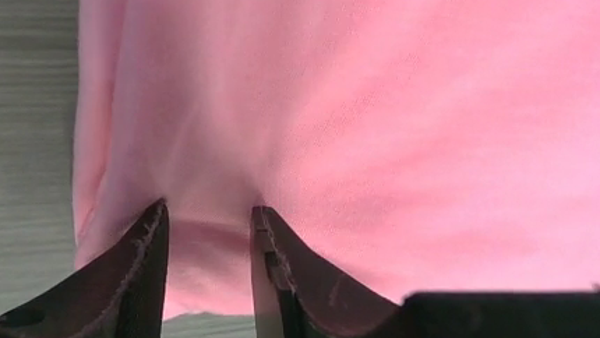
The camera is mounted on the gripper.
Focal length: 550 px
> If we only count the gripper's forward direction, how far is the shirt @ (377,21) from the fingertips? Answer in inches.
1.5 inches
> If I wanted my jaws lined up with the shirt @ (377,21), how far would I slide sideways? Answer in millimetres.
45 millimetres right
